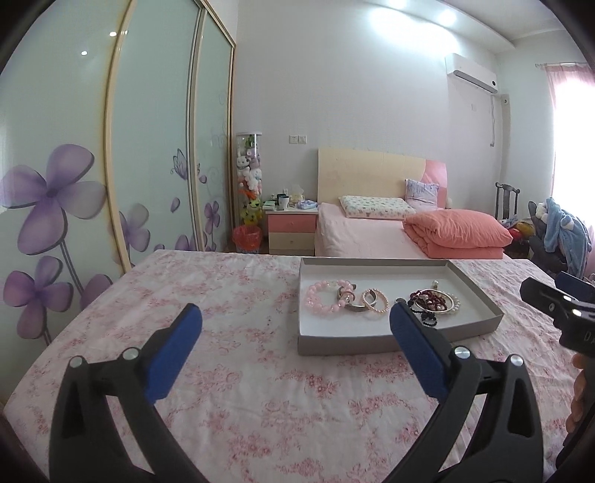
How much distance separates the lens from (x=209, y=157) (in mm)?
1641

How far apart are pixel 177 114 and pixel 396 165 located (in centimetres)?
201.4

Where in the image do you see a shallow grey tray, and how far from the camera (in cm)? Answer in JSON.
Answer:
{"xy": [372, 262], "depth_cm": 42.5}

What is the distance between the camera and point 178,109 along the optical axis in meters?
1.083

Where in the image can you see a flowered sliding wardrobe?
(56, 204)

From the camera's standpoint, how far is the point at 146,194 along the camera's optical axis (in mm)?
934

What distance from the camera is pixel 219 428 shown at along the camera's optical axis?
15.1 cm

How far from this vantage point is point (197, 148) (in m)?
1.405

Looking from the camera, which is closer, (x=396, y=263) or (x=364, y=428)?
(x=364, y=428)

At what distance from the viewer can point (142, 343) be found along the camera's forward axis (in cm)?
23.6

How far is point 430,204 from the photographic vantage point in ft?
6.705

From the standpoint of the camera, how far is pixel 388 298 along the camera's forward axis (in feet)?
1.166

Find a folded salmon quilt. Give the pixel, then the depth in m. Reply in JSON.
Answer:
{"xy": [457, 232], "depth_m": 1.085}

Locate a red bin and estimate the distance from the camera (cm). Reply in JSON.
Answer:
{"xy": [246, 238], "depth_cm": 197.0}

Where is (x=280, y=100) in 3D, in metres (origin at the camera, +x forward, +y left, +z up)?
(1.945, 0.162, 1.410)

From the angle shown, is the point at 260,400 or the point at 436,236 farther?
the point at 436,236

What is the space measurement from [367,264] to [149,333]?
394 mm

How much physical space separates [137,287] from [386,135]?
2403 millimetres

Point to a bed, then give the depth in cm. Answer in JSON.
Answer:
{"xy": [357, 238], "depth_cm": 144.6}

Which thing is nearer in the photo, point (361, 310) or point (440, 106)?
point (361, 310)

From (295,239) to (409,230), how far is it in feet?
3.299

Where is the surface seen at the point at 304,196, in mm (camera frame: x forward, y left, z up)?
(2284, -79, 464)

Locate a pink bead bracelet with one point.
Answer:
(320, 299)
